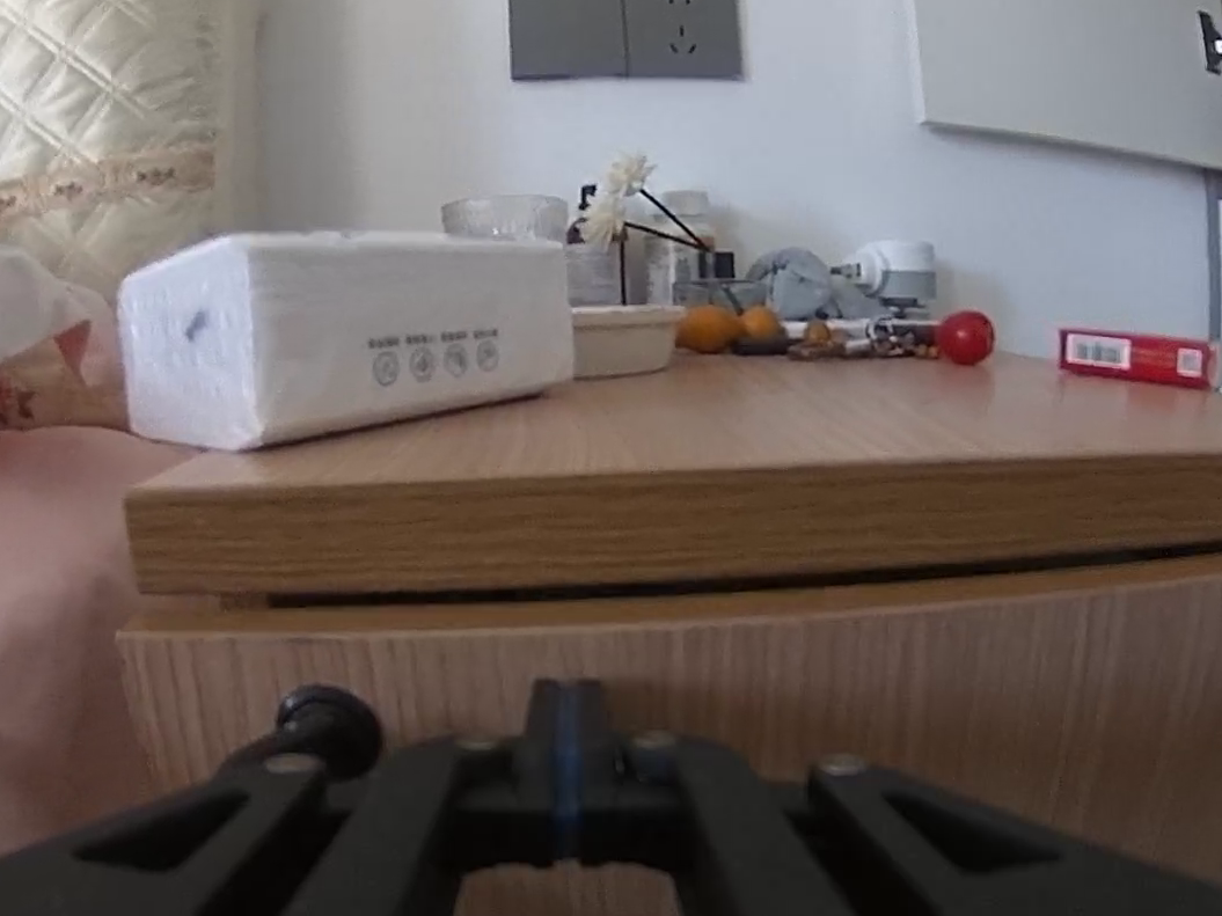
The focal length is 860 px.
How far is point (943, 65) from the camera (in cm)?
55.9
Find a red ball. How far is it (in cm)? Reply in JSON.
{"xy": [967, 334], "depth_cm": 40.2}
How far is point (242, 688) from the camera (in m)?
0.161
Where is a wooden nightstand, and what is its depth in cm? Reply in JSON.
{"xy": [770, 496], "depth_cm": 17.8}
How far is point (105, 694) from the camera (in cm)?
27.6
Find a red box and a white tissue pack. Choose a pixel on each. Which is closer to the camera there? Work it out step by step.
Red box: pixel (1135, 357), depth ≈ 33.5 cm
White tissue pack: pixel (342, 339), depth ≈ 22.8 cm
Depths: 22.8 < 33.5
Closer to the camera: white tissue pack
